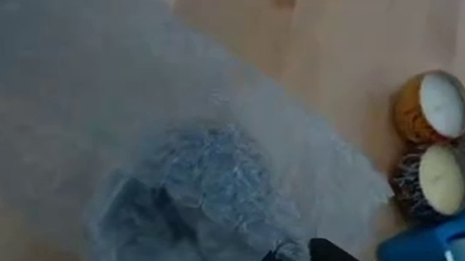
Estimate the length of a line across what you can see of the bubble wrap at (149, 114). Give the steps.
Physical size: about 17.1 cm
Opposite edges: (45, 237), (212, 42)
Size in the image = sqrt((212 - 45)^2 + (237 - 42)^2) = 257 px
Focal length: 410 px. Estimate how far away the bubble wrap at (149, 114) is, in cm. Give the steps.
Distance = focal length * physical size / size in the image = 410 * 17.1 / 257 = 27.3 cm
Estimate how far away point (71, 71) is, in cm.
25.2
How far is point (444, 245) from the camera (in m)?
0.278
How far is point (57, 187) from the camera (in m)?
0.237
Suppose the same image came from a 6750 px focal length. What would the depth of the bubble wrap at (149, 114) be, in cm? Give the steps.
Distance = focal length * physical size / size in the image = 6750 * 17.1 / 257 = 449.1 cm
